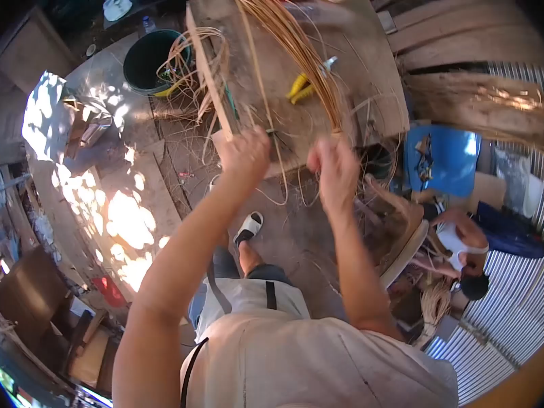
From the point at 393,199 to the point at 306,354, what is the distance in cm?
90.9

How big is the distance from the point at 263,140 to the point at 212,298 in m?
0.424

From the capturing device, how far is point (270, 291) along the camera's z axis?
0.536 m

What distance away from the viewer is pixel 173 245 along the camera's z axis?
0.757 feet

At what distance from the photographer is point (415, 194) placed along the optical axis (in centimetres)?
160.4

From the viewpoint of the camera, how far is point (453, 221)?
1.137 m

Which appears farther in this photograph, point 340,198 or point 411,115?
point 411,115

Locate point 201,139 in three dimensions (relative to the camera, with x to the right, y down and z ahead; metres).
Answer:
(-0.392, -0.363, 1.081)

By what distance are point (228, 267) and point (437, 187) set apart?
5.686ft

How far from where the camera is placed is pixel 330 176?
11.46 inches

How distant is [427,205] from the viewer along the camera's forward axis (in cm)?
121.0

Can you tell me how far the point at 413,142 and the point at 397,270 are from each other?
3.068 feet

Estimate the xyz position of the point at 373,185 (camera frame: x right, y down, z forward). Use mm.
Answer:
(509, -100, 960)

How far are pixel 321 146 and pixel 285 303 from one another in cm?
41.7

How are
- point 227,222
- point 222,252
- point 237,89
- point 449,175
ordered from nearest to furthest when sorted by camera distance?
point 227,222 < point 237,89 < point 222,252 < point 449,175

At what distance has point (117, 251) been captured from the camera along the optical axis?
1128mm

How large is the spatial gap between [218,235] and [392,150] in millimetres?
1130

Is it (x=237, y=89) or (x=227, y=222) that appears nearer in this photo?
(x=227, y=222)

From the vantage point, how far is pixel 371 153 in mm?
1407

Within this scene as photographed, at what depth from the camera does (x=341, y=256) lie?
13.47 inches

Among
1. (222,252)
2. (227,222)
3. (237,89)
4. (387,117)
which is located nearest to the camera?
(227,222)

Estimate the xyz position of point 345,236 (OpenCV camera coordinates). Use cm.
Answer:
(11.6, 5.0, 31.4)
